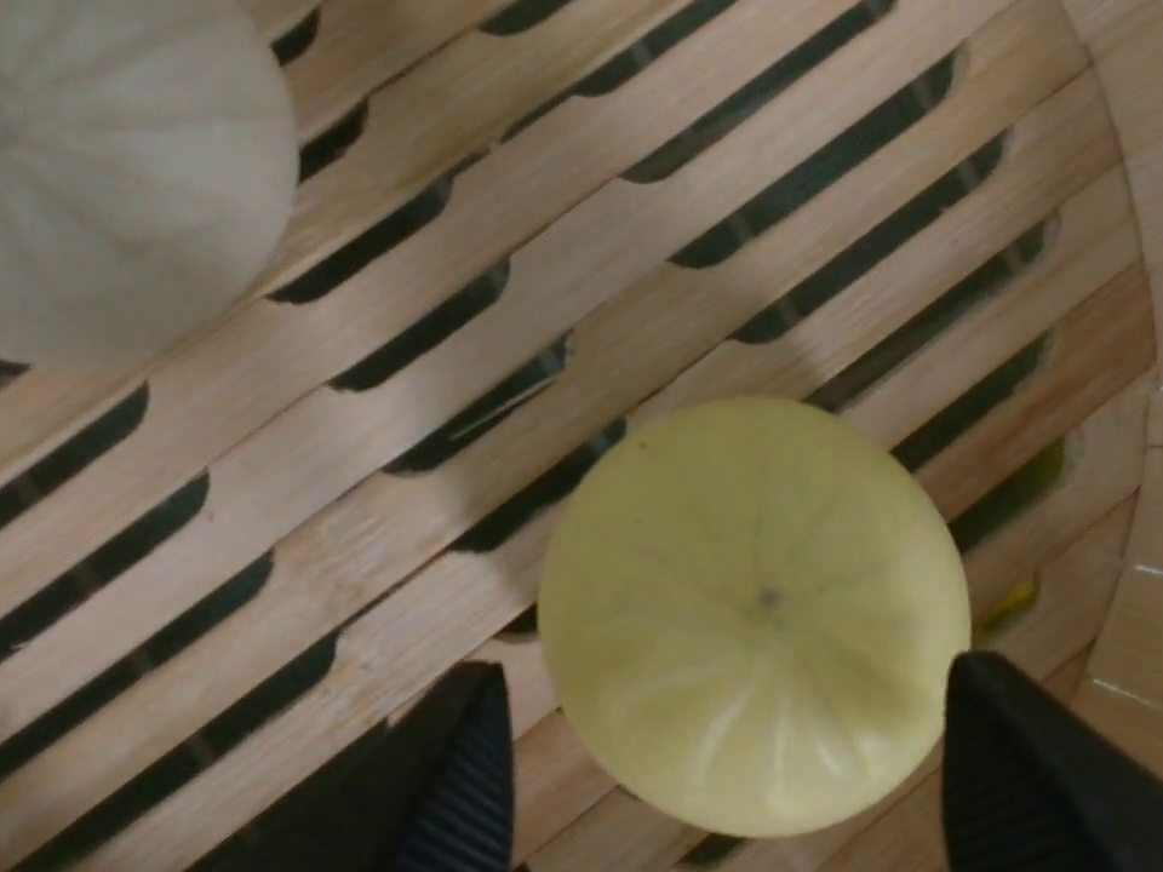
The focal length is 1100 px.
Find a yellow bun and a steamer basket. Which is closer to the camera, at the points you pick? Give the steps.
Yellow bun: at (757, 601), depth ≈ 12.6 cm
Steamer basket: at (951, 216), depth ≈ 17.0 cm
Depths: 12.6 < 17.0
Closer to the camera: yellow bun
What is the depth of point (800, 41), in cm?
16.4
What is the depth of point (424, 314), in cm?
15.8
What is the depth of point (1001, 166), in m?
0.171
